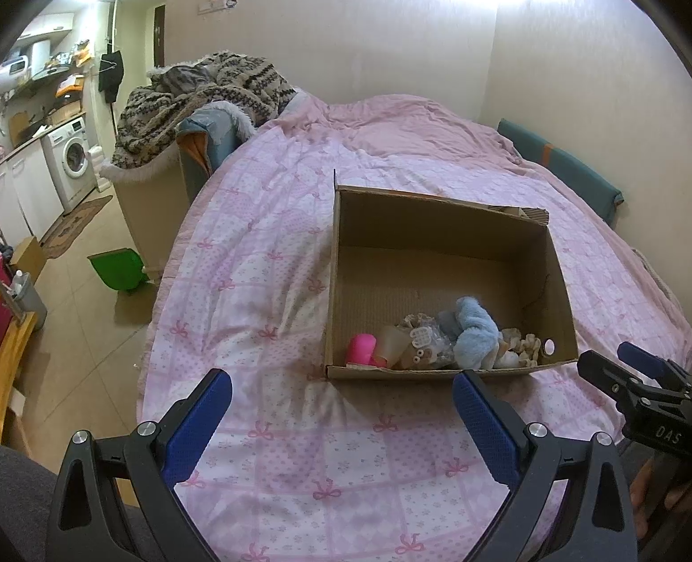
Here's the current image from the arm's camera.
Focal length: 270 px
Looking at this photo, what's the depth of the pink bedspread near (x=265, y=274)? roughly 14.6 inches
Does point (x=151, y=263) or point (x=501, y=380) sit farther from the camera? point (x=151, y=263)
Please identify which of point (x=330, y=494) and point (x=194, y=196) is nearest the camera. point (x=330, y=494)
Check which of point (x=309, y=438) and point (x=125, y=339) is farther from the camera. point (x=125, y=339)
